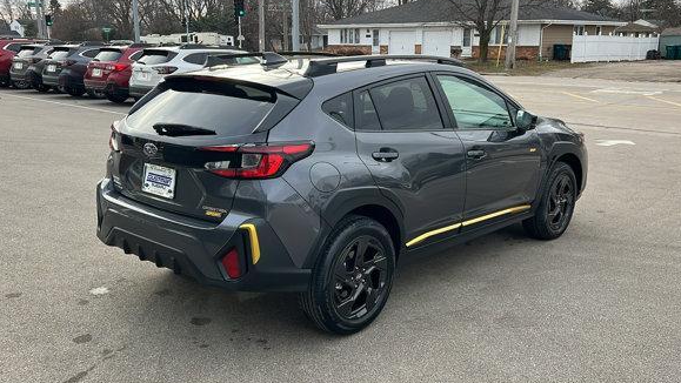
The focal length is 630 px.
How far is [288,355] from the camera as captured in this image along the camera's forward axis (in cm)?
358

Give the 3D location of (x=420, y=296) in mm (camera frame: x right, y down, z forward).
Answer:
(562, 739, 4388)

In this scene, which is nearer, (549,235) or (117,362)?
(117,362)

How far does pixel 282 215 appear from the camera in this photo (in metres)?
3.33

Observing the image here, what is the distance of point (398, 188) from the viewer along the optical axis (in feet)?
12.9

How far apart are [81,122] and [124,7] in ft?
229

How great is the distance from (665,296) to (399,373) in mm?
2232

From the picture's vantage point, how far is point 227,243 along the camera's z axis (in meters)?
3.31

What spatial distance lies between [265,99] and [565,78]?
29.6m

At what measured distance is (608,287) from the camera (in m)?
4.55

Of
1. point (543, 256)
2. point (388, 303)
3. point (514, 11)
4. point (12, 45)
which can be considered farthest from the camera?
point (514, 11)

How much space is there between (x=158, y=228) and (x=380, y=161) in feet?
4.45

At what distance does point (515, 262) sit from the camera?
5085 millimetres

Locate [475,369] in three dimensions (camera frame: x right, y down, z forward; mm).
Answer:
(739, 973, 3403)

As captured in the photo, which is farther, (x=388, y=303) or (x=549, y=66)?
(x=549, y=66)

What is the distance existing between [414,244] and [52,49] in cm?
2002

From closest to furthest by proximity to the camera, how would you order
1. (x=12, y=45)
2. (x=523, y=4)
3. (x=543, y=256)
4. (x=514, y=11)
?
(x=543, y=256)
(x=12, y=45)
(x=514, y=11)
(x=523, y=4)

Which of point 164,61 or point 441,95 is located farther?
point 164,61

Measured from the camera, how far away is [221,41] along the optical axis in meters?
62.2

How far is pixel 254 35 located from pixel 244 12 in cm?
3715

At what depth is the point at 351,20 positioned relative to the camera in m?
56.5

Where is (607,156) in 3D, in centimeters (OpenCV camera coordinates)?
(425, -55, 990)

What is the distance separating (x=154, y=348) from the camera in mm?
3650
